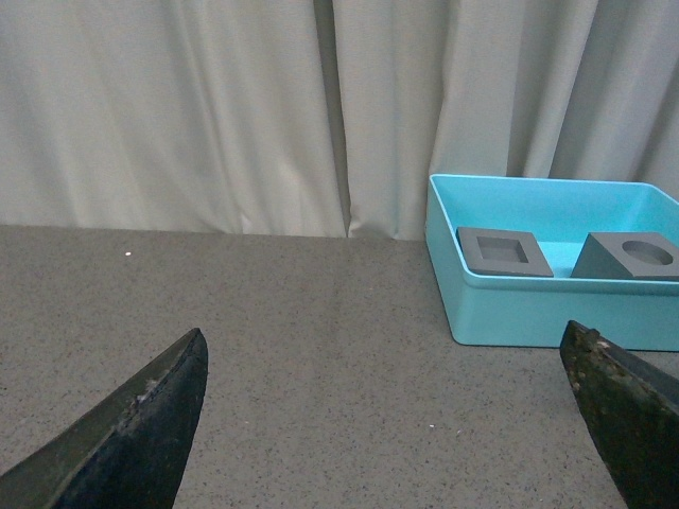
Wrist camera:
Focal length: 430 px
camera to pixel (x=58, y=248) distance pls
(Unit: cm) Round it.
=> approximately 62cm
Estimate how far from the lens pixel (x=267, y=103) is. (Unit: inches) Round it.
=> approximately 22in
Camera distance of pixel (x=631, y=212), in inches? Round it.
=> approximately 25in
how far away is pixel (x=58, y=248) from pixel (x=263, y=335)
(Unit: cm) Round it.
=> approximately 37cm
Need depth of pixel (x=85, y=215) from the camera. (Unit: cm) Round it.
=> approximately 66cm
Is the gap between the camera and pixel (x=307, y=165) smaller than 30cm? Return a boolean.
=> false
